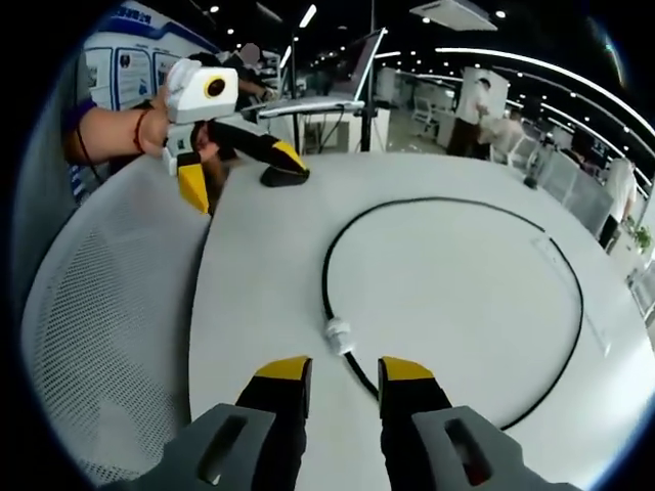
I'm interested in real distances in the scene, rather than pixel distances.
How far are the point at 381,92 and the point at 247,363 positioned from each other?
563.5 cm

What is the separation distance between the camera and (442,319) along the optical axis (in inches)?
7.99

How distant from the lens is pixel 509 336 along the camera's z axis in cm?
18.0

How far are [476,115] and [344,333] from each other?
3.709m

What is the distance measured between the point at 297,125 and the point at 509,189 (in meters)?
1.325

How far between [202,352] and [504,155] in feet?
9.963

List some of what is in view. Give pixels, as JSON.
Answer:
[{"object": "cable", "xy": [325, 270]}]

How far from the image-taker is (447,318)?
0.204m

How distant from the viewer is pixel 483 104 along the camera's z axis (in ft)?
6.929

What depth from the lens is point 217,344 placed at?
176 mm

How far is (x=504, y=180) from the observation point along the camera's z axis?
1.812 ft

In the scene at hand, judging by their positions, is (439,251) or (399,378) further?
(439,251)

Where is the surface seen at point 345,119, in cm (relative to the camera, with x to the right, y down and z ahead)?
(7.3, -122.2, 168.7)

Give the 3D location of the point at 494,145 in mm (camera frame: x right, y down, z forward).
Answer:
(2005, -1388, 1966)

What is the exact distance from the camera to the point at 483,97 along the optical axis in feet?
6.678

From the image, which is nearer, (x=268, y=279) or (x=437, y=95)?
(x=268, y=279)

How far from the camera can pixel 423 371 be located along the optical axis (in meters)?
0.086

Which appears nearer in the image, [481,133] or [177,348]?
[177,348]
